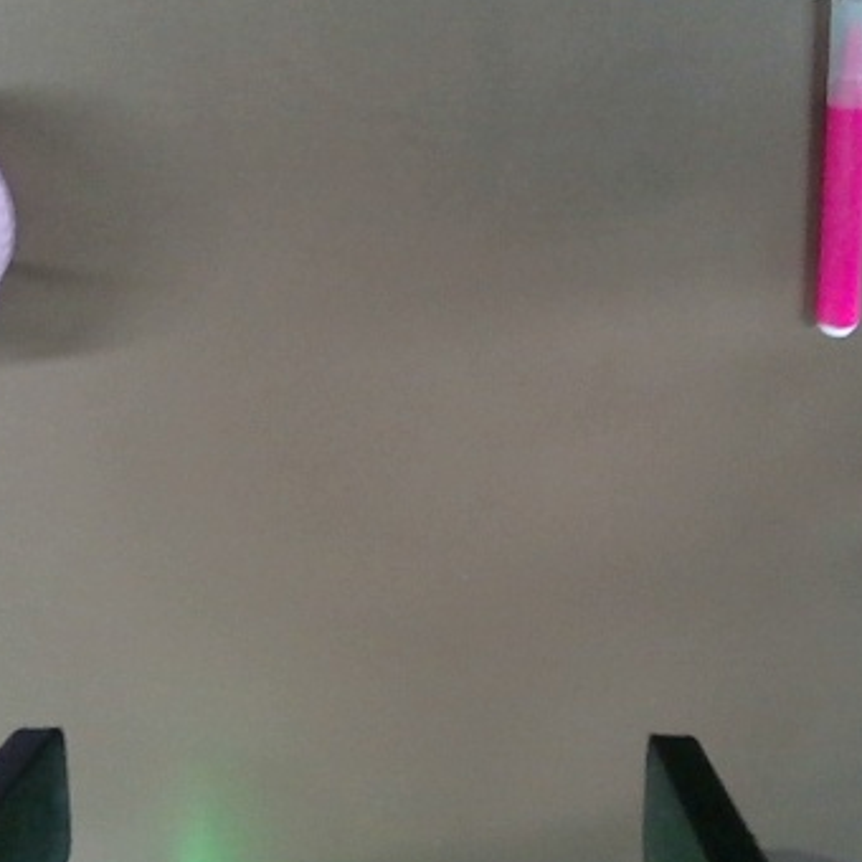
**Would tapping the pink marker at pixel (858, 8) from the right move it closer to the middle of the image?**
yes

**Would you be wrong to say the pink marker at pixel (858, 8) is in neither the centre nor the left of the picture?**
no

